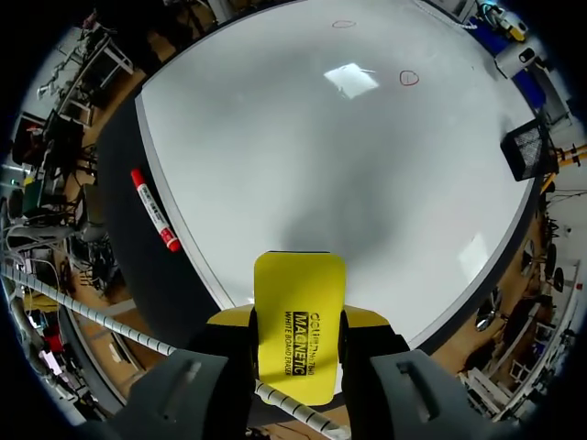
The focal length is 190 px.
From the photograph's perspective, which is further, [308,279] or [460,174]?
[460,174]

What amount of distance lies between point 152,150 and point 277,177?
0.615ft

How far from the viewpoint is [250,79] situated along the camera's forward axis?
0.187m

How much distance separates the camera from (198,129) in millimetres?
189

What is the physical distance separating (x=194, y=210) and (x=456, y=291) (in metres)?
0.312

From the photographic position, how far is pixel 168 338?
18.8 centimetres

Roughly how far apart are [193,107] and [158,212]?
14.1cm

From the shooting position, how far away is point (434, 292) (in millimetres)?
164

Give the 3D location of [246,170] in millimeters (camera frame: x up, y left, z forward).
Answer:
(53, 51, 182)

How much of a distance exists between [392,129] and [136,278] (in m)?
0.376

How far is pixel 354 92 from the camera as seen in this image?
0.177 m

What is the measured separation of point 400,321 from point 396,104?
0.796ft

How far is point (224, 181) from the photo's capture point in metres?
0.183

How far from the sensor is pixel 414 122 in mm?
171

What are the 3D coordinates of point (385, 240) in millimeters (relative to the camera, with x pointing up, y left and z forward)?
(-15, -83, 170)

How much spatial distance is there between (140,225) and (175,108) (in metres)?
0.167

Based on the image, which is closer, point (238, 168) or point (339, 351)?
point (339, 351)

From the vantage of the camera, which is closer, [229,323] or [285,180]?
[229,323]

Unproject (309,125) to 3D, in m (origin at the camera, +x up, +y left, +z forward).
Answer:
(0.101, -0.011, 0.179)

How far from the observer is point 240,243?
180mm

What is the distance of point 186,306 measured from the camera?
0.185m
